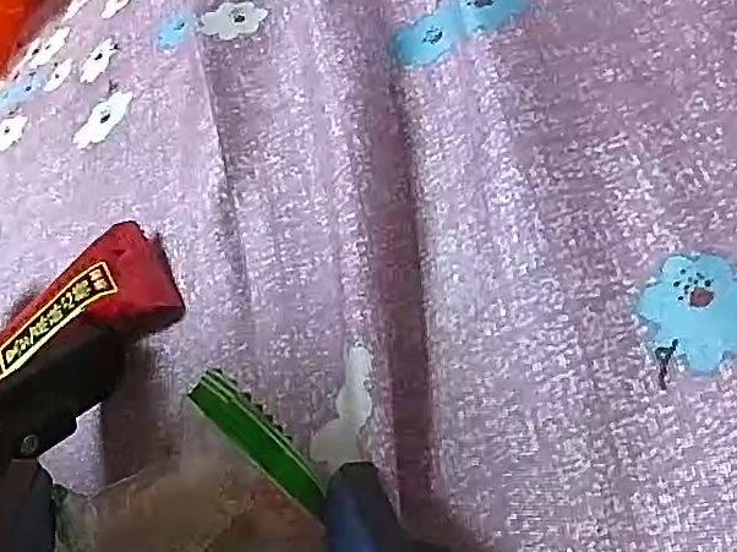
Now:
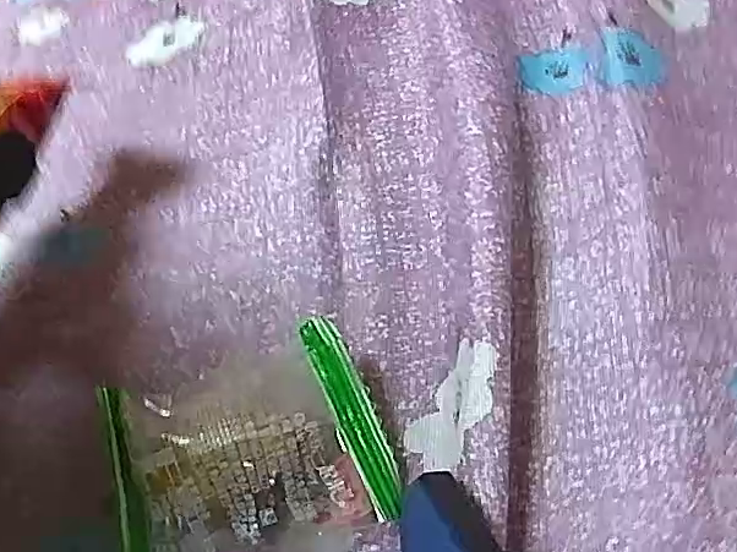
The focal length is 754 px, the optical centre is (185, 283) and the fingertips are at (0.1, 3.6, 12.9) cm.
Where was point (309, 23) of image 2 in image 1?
[202, 68]
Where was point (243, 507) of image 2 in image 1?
[187, 539]
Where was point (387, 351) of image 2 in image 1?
[290, 369]
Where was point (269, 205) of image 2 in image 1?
[188, 254]
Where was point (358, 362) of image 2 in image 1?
[266, 386]
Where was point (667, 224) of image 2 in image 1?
[532, 163]
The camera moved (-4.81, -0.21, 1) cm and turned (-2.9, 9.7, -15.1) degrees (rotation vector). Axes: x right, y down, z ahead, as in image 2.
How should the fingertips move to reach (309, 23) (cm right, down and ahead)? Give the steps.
Same point in image 1: (202, 68)
Lens distortion: significant, but it mostly cancels in the depth
With the camera's turn undone = (202, 68) rotated by (2.9, -9.7, 15.1) degrees = (136, 21)
Disparity in x = 136 - 309 = -173 px
Pixels from centre = 136 - 185 = -49 px
Depth = (focal length * move right - pixels from centre * move ahead) / disparity = (754 * (-4.81) - (-49) * 1) / (-173) = (-3626.74 - (-49)) / (-173) = -3577.74 / (-173) = 20.7 cm
Right of the camera ≈ 3.6 cm
Down from the camera ≈ -7.5 cm
Offset = (right, down, depth) - fingertips = (3.6, -7.5, 20.7) - (0.1, 3.6, 12.9) = (3.5, -11.1, 7.8) cm
Between the fingers? no
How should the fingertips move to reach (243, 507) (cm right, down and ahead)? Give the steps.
Same point in image 1: (187, 539)
Lens distortion: small
With the camera's turn undone = (187, 539) rotated by (2.9, -9.7, 15.1) degrees = (-2, 477)
Disparity in x = -2 - 243 = -245 px
Pixels from centre = -2 - 185 = -187 px
Depth = (focal length * move right - pixels from centre * move ahead) / disparity = (754 * (-4.81) - (-187) * 1) / (-245) = (-3626.74 - (-187)) / (-245) = -3439.74 / (-245) = 14.0 cm
Right of the camera = (x - centre x) * depth / focal length = (243 - 185) * 14.0 / 754 = 1.1 cm
Down from the camera = (y - centre y) * depth / focal length = (507 - 283) * 14.0 / 754 = 4.2 cm
Offset = (right, down, depth) - fingertips = (1.1, 4.2, 14.0) - (0.1, 3.6, 12.9) = (1.0, 0.6, 1.1) cm
Between the fingers? maybe
